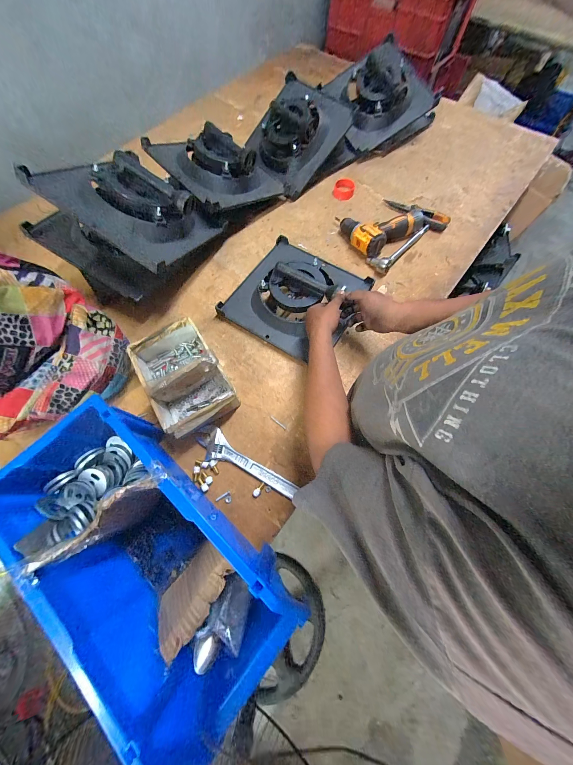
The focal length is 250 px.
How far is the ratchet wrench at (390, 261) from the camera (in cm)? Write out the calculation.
Edge pixels: (368, 265), (429, 229)
Real size across the view ≈ 20.2 cm
Size in pixels = √((429 - 368)² + (265 - 229)²) = 71 px
Distance from the camera = focal length · real size / size in pixels = 250 · 20.2 / 71 = 71.1 cm
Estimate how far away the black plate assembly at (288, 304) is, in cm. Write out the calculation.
Edge pixels: (216, 311), (374, 281)
Real size across the view ≈ 39.8 cm
Size in pixels = √((374 - 216)² + (311 - 281)²) = 161 px
Distance from the camera = focal length · real size / size in pixels = 250 · 39.8 / 161 = 61.8 cm
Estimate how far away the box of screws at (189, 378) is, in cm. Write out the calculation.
Edge pixels: (159, 330), (206, 425)
Real size across the view ≈ 22.8 cm
Size in pixels = √((206 - 159)² + (425 - 330)²) = 106 px
Distance from the camera = focal length · real size / size in pixels = 250 · 22.8 / 106 = 53.8 cm
